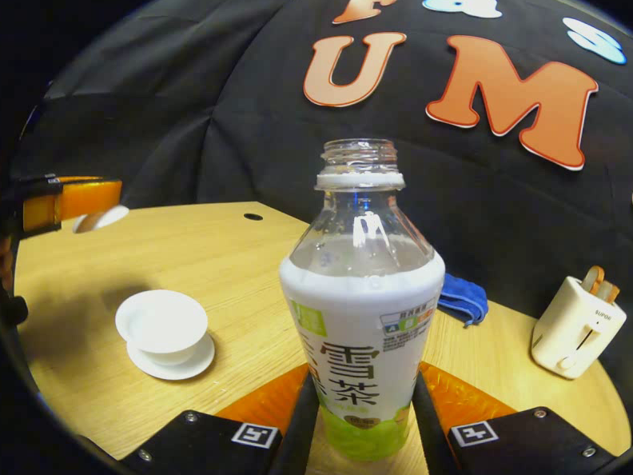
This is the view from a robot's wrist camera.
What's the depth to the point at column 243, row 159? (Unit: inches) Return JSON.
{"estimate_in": 33.4}
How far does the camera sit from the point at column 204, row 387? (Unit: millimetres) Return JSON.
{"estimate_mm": 187}
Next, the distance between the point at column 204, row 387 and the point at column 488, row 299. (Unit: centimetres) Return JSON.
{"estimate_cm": 60.1}
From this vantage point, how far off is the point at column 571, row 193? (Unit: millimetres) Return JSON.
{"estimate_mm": 321}
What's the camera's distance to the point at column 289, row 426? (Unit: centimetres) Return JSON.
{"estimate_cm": 7.3}
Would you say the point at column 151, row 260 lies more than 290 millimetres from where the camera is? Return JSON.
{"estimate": true}
